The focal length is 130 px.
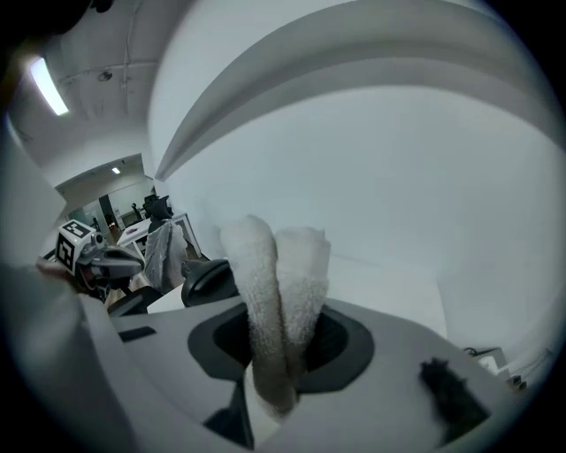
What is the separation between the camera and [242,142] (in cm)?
52.7

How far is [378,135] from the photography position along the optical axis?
10.02 inches

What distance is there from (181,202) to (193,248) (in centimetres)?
79.4

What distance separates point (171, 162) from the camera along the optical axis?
1.325 metres

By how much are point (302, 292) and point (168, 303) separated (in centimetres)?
52.7

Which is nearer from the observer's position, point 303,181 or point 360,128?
point 360,128

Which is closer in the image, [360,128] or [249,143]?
[360,128]

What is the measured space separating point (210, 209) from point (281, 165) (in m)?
0.822

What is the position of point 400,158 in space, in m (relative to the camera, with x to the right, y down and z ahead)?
(0.290, -0.164, 0.248)

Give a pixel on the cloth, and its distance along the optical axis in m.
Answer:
(279, 293), 0.074 m

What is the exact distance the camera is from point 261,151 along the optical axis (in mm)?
491

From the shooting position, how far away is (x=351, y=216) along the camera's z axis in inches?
15.43

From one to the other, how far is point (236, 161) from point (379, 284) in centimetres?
76.6

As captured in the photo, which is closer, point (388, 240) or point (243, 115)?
point (388, 240)

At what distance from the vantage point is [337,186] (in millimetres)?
381

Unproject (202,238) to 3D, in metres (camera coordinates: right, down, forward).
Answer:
(-0.993, 0.165, 1.507)

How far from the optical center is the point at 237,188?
26.93 inches

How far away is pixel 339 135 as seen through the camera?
1.027 feet
